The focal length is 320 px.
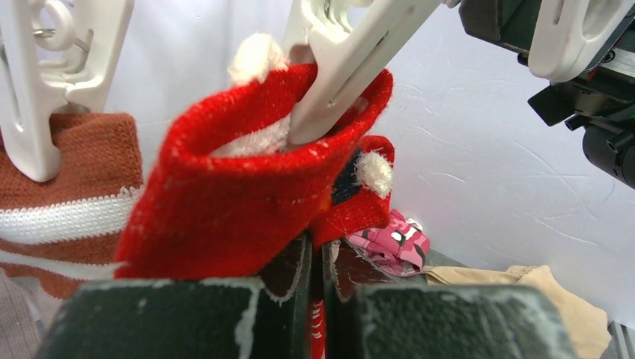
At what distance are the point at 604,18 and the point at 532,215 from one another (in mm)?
619

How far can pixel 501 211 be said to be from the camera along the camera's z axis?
2.219ft

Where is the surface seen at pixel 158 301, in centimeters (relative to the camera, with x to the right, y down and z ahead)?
(-1.7, 1.2, 3.2)

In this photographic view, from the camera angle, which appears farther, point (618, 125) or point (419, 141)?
point (419, 141)

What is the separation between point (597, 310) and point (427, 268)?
12.08 inches

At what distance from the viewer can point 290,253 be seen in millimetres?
95

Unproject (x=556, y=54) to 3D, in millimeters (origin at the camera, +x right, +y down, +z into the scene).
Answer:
(96, -52, 131)

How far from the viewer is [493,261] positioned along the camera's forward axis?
2.339 feet

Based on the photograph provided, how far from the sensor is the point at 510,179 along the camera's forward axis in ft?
2.135

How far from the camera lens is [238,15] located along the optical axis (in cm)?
56.4

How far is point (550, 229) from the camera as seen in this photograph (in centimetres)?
63.4

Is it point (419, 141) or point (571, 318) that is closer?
point (571, 318)

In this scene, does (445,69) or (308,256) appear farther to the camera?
(445,69)

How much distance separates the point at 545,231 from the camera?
641 millimetres

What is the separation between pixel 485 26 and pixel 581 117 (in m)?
0.153

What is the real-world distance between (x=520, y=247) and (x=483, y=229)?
0.257 ft

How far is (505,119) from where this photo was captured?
62.8 centimetres

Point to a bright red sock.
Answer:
(240, 188)
